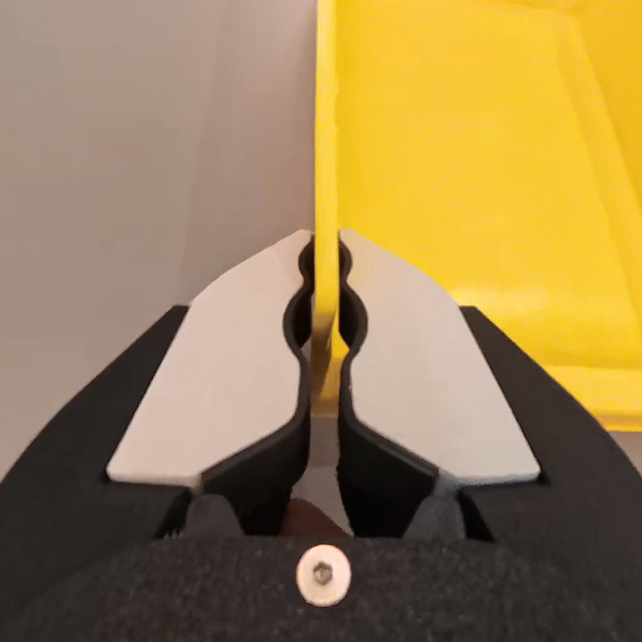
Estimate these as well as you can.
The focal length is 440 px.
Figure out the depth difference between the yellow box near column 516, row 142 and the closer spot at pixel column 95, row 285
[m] Around 0.059 m
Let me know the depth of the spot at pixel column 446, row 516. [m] Around 0.061 m
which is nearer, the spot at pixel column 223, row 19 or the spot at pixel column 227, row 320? The spot at pixel column 227, row 320
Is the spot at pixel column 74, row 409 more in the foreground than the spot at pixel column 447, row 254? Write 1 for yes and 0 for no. 1
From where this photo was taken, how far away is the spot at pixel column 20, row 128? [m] Around 0.200 m
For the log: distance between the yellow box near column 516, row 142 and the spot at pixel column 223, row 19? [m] Around 0.186 m
